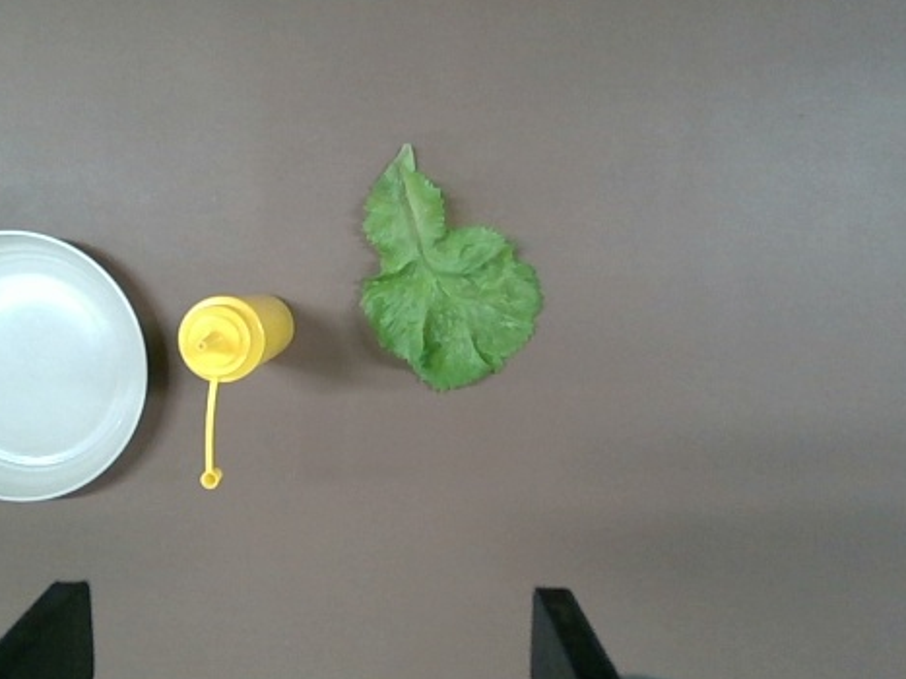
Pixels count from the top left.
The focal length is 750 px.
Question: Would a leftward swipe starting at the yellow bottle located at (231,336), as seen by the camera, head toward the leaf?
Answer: no

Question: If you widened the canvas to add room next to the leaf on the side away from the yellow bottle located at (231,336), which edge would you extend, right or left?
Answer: right

